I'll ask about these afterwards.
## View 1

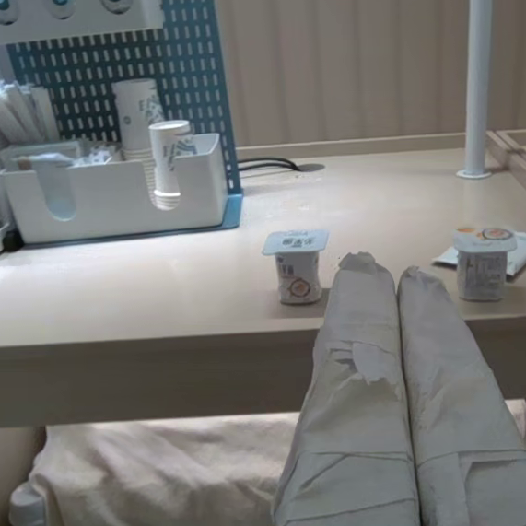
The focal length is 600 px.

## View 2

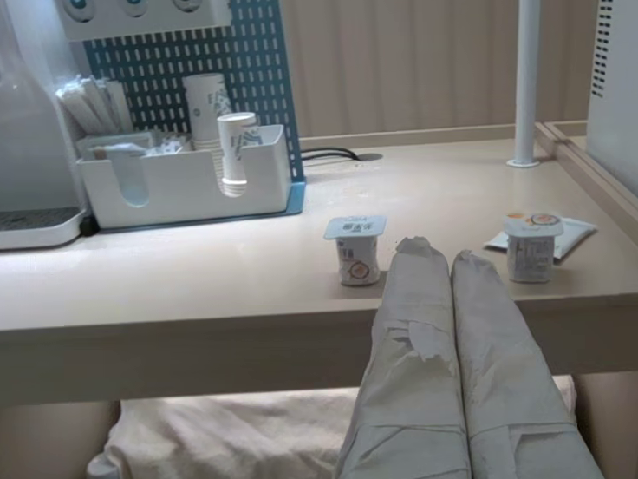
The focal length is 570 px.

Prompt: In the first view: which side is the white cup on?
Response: left

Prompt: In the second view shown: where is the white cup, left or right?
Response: left

